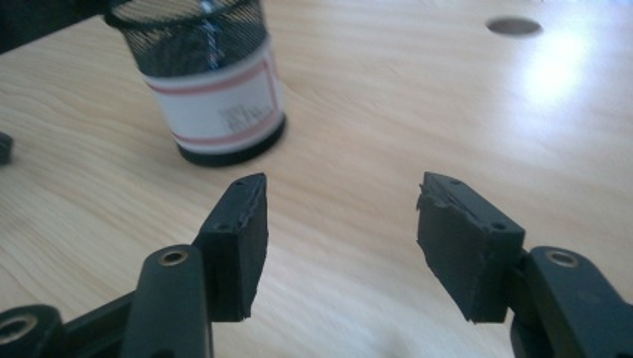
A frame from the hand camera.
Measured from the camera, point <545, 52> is 286 mm away.
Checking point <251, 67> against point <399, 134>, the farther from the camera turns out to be point <399, 134>.
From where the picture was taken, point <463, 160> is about 206 mm away.
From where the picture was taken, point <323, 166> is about 214 mm away.
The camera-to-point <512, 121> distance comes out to 227 mm.
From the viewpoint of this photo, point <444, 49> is 307 mm away.
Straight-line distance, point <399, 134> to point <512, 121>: 80 mm.
